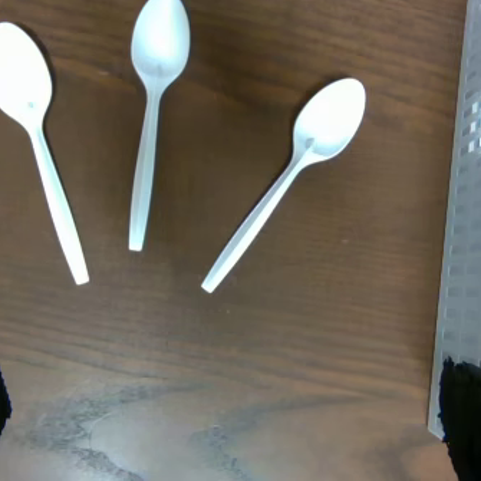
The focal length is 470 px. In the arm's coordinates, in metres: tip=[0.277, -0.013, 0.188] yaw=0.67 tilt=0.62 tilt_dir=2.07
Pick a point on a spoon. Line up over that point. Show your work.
Spoon: pixel (330, 117)
Spot straight below the gripper: (177, 327)
Gap right in the image ~ 0.097 m
Gap up in the image ~ 0.137 m
Image right, in the arm's axes = (cos(yaw), sin(yaw)) = (cos(0.67), sin(0.67)) = (0.784, 0.621)
Image up, in the arm's axes = (-sin(yaw), cos(yaw)) = (-0.621, 0.784)
Move = gap right * image right + gap up * image up = 0.097 * (0.784, 0.621) + 0.137 * (-0.621, 0.784) = (-0.009, 0.168) m
New position = tip + move = (0.277, -0.013) + (-0.009, 0.168) = (0.268, 0.155) m
Length of the move = sqrt((-0.009)**2 + 0.168**2) = 0.168 m
Lined up before the move (within 0.02 m)? 0.168 >= 0.02, so no
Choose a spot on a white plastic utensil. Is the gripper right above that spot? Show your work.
White plastic utensil: pixel (161, 38)
Spot straight below the gripper: (177, 327)
Gap right in the image ~ -0.016 m
Gap up in the image ~ 0.183 m
Image right, in the arm's axes = (cos(yaw), sin(yaw)) = (cos(0.67), sin(0.67)) = (0.784, 0.621)
Image up, in the arm's axes = (-sin(yaw), cos(yaw)) = (-0.621, 0.784)
Move = gap right * image right + gap up * image up = -0.016 * (0.784, 0.621) + 0.183 * (-0.621, 0.784) = (-0.126, 0.134) m
New position = tip + move = (0.277, -0.013) + (-0.126, 0.134) = (0.151, 0.121) m
Length of the move = sqrt((-0.126)**2 + 0.134**2) = 0.184 m
Lined up (within 0.02 m)? 0.184 >= 0.02, so no
